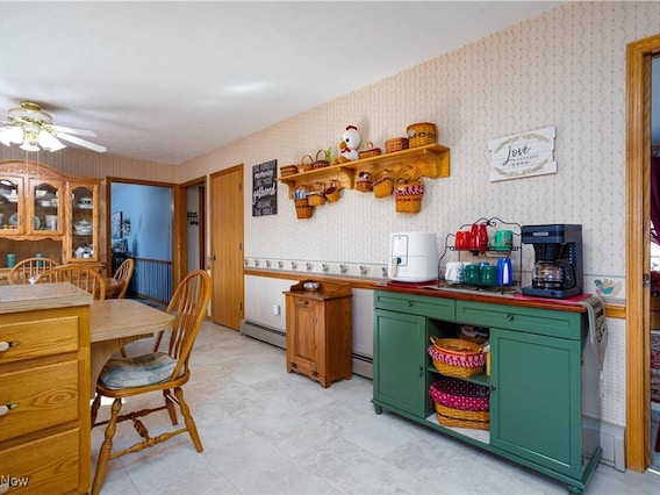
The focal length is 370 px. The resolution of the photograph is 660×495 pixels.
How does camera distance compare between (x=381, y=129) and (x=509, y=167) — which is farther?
(x=381, y=129)

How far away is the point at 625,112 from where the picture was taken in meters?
1.83

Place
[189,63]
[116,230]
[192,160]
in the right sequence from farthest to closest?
[116,230] > [192,160] > [189,63]

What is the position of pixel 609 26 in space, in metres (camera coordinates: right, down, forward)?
(1.43, -1.14, 1.88)

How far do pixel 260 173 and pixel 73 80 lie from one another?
186cm

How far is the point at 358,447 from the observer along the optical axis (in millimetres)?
2036

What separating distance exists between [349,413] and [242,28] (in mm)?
2509

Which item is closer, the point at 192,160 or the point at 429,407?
the point at 429,407

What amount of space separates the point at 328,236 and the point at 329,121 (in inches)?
42.0

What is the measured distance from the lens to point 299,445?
2.06m

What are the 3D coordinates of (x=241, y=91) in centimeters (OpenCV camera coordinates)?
(-76, -133, 316)

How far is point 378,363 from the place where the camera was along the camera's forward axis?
7.95ft

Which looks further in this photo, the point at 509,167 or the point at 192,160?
the point at 192,160

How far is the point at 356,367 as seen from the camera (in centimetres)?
311

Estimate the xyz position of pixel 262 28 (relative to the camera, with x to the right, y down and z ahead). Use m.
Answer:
(-0.41, -1.31, 2.22)

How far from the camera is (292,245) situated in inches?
153

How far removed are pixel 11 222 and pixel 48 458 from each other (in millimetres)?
3914

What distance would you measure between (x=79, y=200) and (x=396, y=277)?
4.35 meters

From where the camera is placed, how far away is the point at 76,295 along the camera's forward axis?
4.90 feet

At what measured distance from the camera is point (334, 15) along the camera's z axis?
210 cm

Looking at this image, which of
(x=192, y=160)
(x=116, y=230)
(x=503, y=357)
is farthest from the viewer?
(x=116, y=230)

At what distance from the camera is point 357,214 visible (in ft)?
10.4

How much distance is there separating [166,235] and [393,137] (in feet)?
16.6
